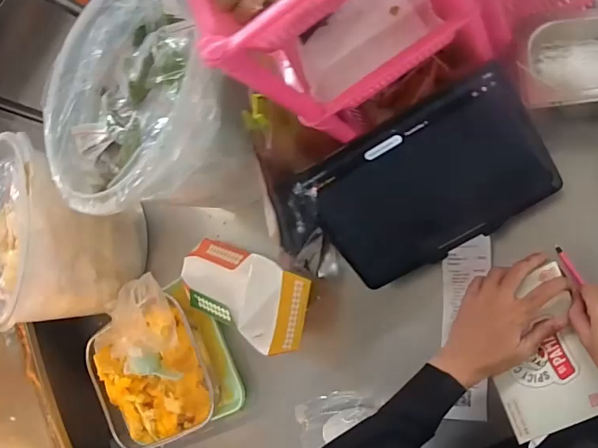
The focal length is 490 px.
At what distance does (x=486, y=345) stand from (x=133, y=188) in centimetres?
38.2

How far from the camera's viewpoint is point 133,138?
1.825 ft

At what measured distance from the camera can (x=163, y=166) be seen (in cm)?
47.8

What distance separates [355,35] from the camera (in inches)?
18.69

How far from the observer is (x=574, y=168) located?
49.6cm

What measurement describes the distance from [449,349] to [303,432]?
229mm

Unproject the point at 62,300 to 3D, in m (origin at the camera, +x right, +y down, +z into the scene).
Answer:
(-0.365, 0.119, 0.674)

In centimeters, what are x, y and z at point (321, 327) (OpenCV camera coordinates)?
(2.6, 13.7, 64.3)

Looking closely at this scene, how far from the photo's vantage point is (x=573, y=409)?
0.413 meters

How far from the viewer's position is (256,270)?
64.1cm

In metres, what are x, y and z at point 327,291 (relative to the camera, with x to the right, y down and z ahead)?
(0.036, 0.089, 0.646)

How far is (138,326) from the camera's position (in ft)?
2.176

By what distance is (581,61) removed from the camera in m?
0.431

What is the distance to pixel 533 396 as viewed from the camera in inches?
17.19

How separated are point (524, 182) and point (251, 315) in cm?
38.4

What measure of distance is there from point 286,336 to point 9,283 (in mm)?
447
